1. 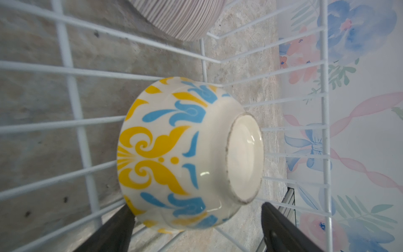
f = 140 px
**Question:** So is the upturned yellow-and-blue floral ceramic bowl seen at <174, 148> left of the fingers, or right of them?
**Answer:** left

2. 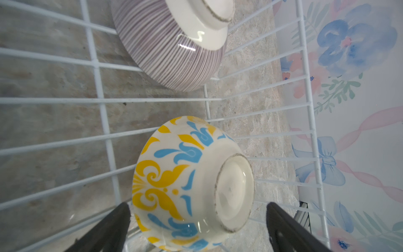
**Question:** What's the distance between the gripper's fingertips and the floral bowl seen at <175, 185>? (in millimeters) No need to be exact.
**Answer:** 22

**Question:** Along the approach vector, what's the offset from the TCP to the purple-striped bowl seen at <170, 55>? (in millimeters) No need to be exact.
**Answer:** 56

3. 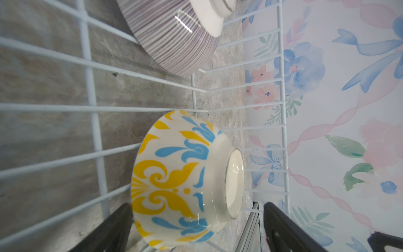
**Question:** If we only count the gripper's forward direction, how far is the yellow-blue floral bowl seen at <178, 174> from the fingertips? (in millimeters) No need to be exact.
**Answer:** 11

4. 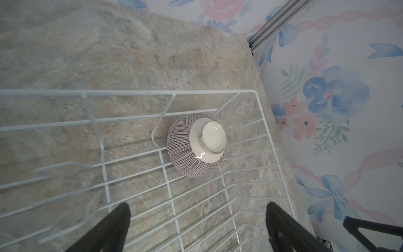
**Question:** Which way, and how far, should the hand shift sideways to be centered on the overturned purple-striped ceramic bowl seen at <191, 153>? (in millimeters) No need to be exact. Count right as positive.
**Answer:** -7

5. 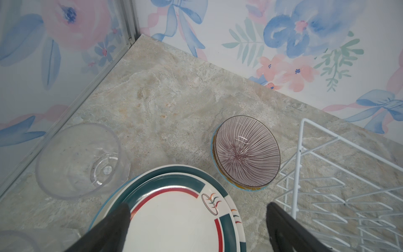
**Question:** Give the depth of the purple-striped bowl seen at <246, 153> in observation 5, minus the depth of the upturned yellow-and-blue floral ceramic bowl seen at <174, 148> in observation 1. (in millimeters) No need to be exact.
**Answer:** 204

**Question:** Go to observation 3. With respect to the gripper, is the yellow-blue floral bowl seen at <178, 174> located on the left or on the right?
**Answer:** left

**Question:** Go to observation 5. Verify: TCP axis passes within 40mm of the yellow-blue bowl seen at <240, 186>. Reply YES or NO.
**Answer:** NO

